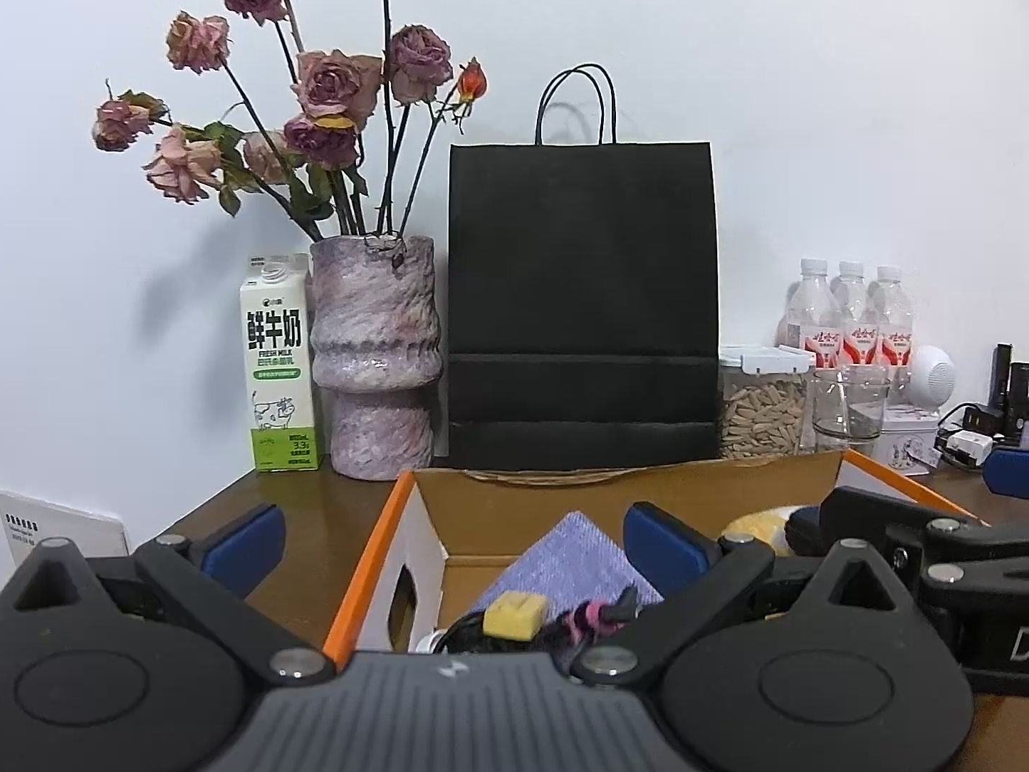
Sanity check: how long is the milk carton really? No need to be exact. 23 cm
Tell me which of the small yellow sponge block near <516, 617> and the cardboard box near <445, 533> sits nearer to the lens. the small yellow sponge block
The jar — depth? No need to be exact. 46 cm
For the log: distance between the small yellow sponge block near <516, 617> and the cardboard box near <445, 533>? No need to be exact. 15 cm
